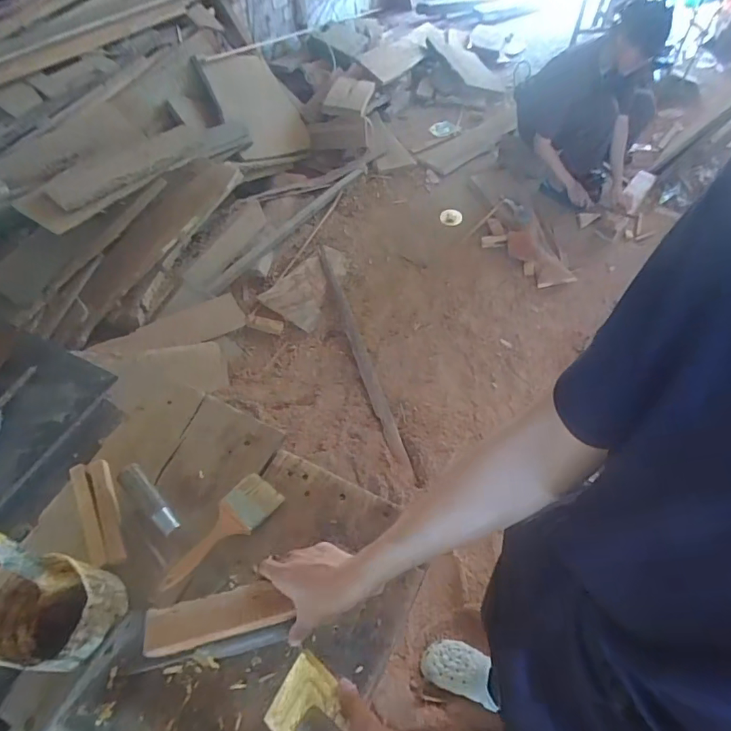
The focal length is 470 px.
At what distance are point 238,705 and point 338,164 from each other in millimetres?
2497

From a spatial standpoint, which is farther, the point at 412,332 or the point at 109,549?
the point at 412,332

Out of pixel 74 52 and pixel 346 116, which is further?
pixel 346 116

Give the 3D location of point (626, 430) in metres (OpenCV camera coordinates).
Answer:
(0.183, 0.046, 0.326)

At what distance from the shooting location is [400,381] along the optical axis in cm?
179.7

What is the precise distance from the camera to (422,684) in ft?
3.788

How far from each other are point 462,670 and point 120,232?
1663mm

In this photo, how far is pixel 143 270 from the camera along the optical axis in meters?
1.590

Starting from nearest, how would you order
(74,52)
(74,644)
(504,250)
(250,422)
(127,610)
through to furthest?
(74,644) < (127,610) < (250,422) < (74,52) < (504,250)

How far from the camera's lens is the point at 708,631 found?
259 millimetres

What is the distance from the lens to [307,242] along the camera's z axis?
7.354ft

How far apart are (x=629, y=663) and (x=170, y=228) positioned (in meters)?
1.726

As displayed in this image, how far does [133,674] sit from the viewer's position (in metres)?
0.577

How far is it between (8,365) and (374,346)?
1.247 m

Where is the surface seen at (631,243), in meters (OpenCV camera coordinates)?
(1.282, -0.588, 2.244)

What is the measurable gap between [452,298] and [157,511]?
162.1 centimetres

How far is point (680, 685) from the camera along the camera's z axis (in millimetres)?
277

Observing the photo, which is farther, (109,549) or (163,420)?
(163,420)

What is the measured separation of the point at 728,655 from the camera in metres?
0.248

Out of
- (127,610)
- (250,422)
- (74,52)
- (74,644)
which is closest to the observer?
(74,644)

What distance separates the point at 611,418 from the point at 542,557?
6.76 inches

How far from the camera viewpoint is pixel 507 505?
45.4cm

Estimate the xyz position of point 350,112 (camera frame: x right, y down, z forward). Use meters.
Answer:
(-0.077, -1.328, 2.444)
